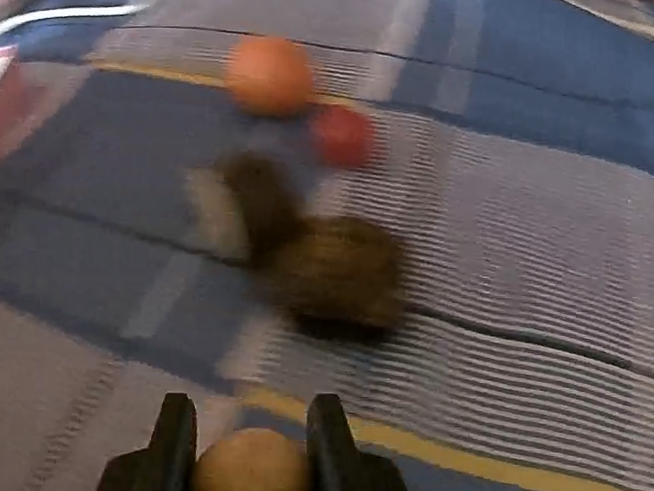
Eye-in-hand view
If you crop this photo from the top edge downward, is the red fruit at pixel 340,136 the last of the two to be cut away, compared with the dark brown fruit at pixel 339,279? no
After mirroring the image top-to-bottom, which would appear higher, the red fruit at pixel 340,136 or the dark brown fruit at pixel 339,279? the dark brown fruit
